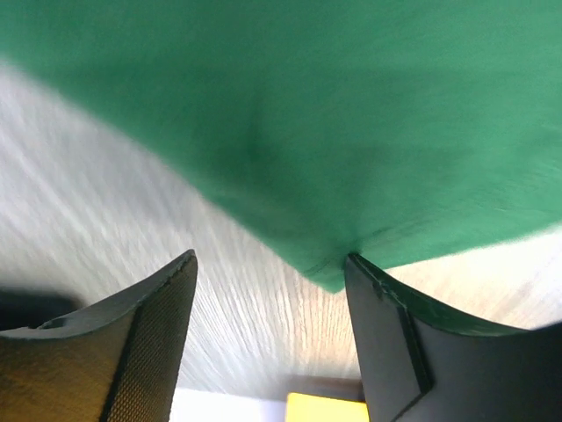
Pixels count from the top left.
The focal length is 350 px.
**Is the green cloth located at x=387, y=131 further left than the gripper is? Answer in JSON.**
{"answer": false}

